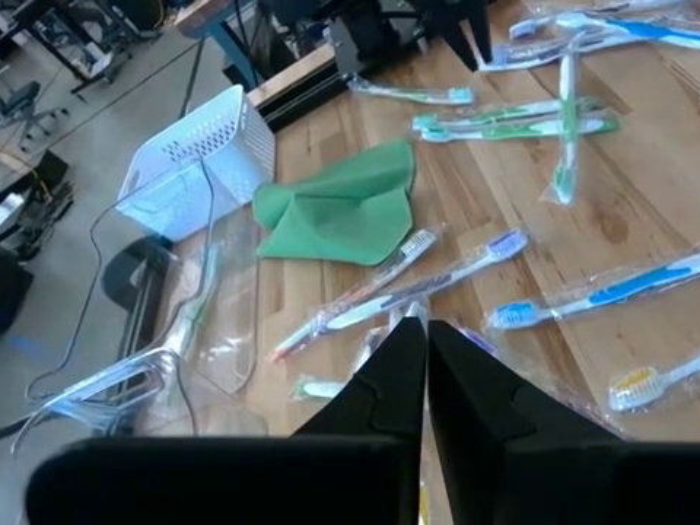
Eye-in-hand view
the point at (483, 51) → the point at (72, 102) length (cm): 614.4
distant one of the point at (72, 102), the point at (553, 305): point at (72, 102)
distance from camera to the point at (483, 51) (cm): 27.6
